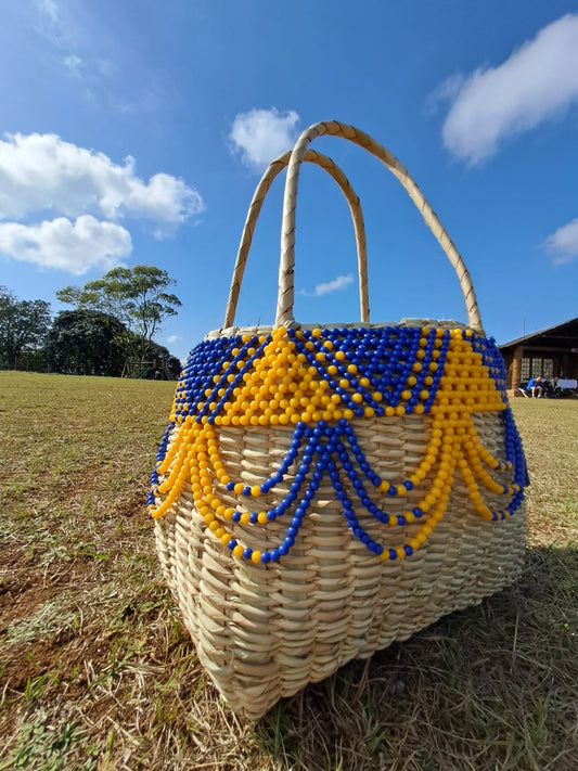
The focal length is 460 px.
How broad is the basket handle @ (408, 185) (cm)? About 16.7 cm
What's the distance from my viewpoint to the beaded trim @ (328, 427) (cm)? About 28.7 cm
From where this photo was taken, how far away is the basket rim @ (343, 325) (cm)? About 31.3 cm
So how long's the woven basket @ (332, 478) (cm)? About 35.9 cm
